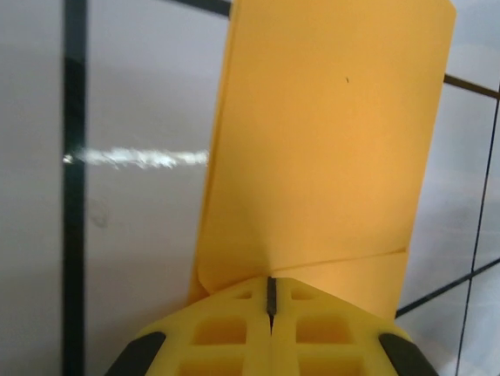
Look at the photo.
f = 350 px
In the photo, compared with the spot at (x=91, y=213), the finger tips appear lower.
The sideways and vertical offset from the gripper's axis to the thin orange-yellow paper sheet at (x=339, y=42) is 2.0 centimetres to the right and 6.1 centimetres up.
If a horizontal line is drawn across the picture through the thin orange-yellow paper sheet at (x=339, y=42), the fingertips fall below it.
